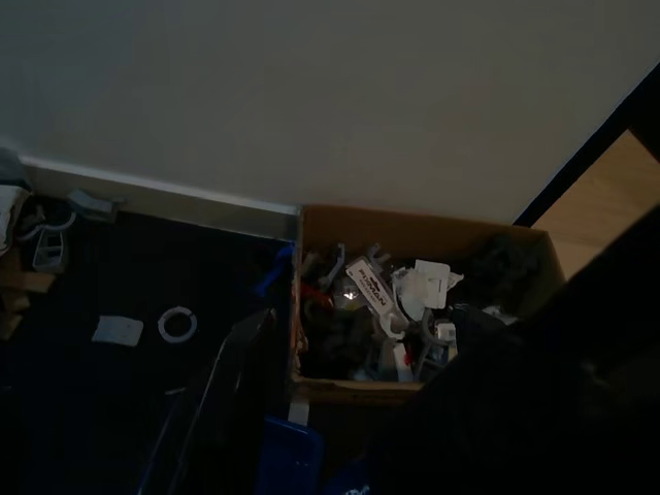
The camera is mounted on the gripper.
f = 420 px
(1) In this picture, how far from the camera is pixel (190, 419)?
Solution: 7.2 cm.
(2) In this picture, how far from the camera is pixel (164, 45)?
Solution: 45.3 cm.
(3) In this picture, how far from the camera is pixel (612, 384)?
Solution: 7.0 cm.
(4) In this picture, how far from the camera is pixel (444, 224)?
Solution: 62.9 cm.
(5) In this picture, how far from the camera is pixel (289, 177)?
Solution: 60.3 cm.
